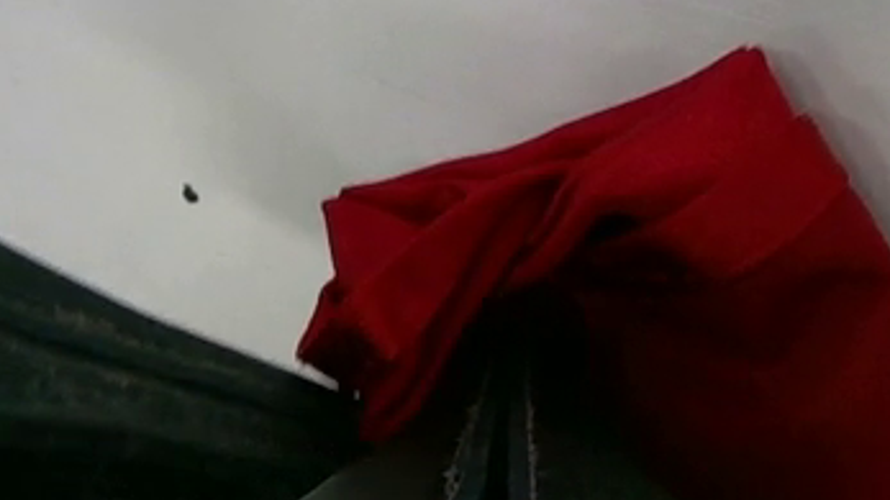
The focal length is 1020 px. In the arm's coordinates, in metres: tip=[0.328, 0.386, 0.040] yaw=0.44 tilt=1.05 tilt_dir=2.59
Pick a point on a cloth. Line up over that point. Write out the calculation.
Cloth: at (693, 214)
Spot straight below the gripper: (513, 354)
Gap right in the picture ≈ 0.040 m
Gap up in the picture ≈ 0.022 m
Picture right, in the arm's axes = (cos(yaw), sin(yaw)) = (cos(0.44), sin(0.44)) = (0.905, 0.426)
Picture up, in the arm's axes = (-sin(yaw), cos(yaw)) = (-0.426, 0.905)
Move = gap right × picture right + gap up × picture up = 0.040 × (0.905, 0.426) + 0.022 × (-0.426, 0.905) = (0.027, 0.037) m
New position = tip + move = (0.328, 0.386) + (0.027, 0.037) = (0.355, 0.423) m
Length of the move = √(0.027² + 0.037²) = 0.046 m
Lined up to begin with (within 0.02 m)? 0.046 ≥ 0.02, so no
